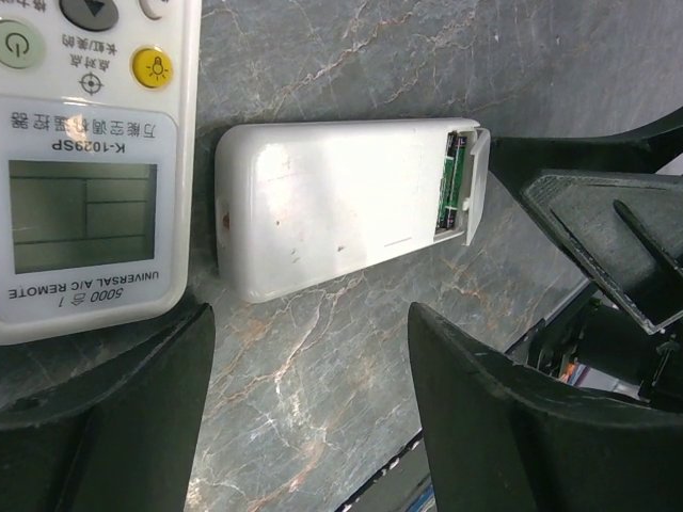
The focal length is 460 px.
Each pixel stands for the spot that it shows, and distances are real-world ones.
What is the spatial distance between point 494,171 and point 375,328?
10.3 centimetres

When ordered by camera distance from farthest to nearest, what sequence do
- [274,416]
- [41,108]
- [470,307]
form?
[470,307] > [274,416] > [41,108]

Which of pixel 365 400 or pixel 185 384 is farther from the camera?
pixel 365 400

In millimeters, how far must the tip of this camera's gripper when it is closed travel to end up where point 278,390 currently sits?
54

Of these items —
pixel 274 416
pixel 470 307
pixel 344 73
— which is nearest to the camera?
pixel 344 73

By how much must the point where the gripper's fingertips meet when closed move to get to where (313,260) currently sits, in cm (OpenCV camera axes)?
(0.1, -1.7, 0.4)

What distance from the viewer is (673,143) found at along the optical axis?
0.791ft

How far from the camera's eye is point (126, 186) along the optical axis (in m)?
0.097

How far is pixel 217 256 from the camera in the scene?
5.53 inches

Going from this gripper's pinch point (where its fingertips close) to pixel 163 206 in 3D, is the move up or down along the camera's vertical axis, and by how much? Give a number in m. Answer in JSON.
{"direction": "up", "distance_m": 0.031}

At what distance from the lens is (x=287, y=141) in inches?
5.23

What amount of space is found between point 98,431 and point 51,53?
0.067 metres

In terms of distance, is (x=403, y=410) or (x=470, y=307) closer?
(x=403, y=410)

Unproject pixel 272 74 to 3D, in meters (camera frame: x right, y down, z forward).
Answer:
(-0.022, -0.057, 0.143)

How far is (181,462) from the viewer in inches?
4.32

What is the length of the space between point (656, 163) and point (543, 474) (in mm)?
237

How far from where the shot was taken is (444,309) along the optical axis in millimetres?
270

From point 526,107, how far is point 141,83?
9.28 inches

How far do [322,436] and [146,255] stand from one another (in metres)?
0.147

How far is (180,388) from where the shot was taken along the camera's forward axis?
0.354 feet

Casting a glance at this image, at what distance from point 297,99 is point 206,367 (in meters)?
0.090

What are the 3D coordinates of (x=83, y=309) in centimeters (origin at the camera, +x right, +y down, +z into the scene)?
(-5.7, 1.2, 9.8)

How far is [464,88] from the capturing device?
221 mm

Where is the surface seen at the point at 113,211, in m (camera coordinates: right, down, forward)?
(-0.049, -0.010, 0.097)

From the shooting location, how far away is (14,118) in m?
0.079

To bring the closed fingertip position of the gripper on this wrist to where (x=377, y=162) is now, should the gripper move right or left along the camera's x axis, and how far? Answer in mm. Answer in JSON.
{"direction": "right", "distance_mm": 23}

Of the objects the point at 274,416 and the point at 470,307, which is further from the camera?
the point at 470,307
